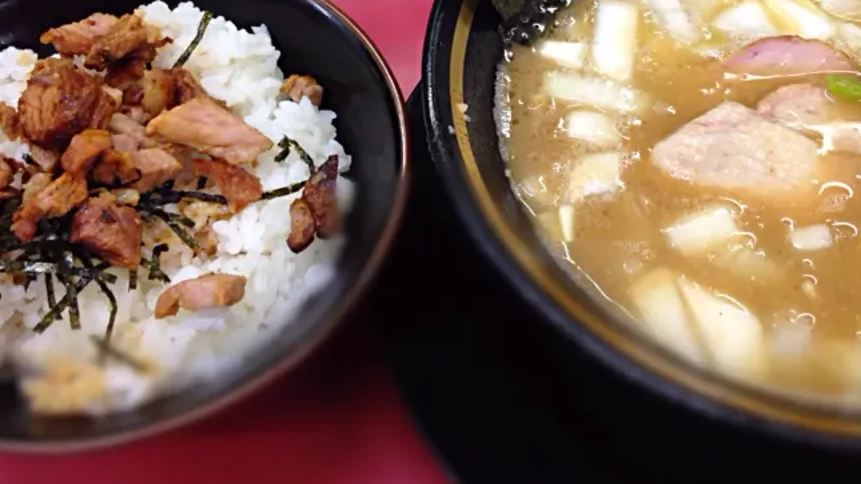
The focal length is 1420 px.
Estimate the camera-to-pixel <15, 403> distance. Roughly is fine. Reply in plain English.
Roughly 38 cm from the viewpoint.

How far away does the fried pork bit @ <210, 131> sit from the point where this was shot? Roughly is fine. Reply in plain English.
Somewhere near 42 cm.

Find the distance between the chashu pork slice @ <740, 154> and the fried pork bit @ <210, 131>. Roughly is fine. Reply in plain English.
I'd say 16 cm.

